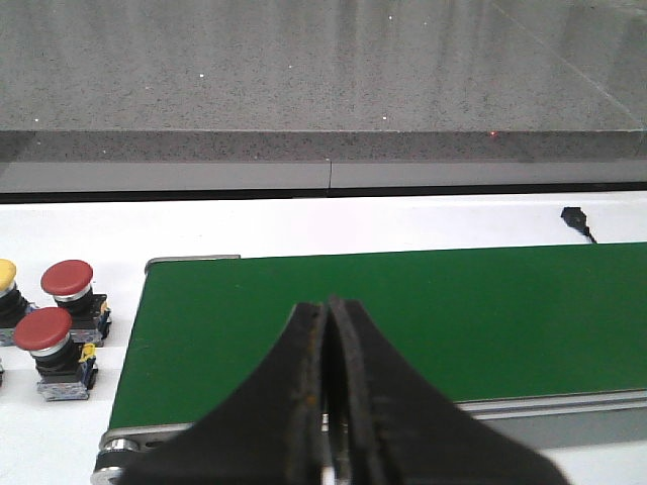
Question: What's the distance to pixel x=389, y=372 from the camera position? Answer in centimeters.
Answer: 8.4 centimeters.

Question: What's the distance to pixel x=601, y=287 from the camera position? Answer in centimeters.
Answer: 42.0 centimeters.

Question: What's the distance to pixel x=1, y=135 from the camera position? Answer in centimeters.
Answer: 53.1 centimeters.

